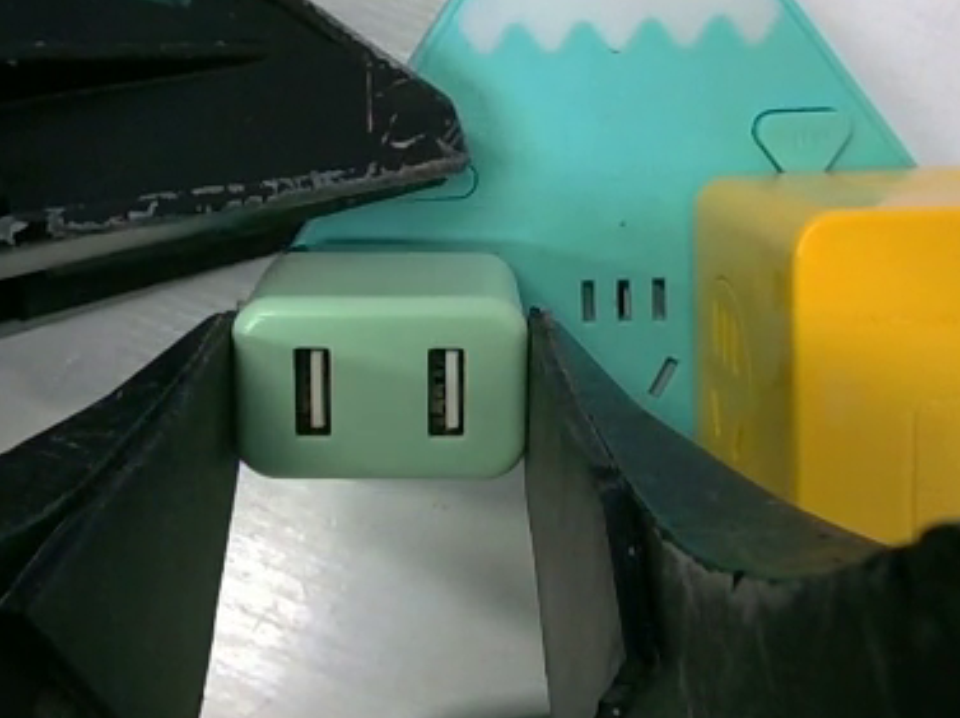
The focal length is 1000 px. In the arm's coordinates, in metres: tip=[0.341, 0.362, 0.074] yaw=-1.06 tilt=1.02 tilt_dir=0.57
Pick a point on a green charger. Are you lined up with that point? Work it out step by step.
Green charger: at (378, 393)
Going straight down, the gripper lands at: (382, 345)
Offset right in the picture: about 0.002 m
Offset up in the picture: about -0.007 m
Picture right, in the arm's axes = (cos(yaw), sin(yaw)) = (cos(-1.06), sin(-1.06)) = (0.489, -0.872)
Picture up, in the arm's axes = (-sin(yaw), cos(yaw)) = (0.872, 0.489)
Move = offset right * picture right + offset up * picture up = 0.002 * (0.489, -0.872) + (-0.007) * (0.872, 0.489) = (-0.005, -0.005) m
New position = tip + move = (0.341, 0.362) + (-0.005, -0.005) = (0.336, 0.357) m
Distance to move = sqrt((-0.005)^2 + (-0.005)^2) = 0.007 m
Lined up (within 0.02 m)? 0.007 < 0.02, so yes
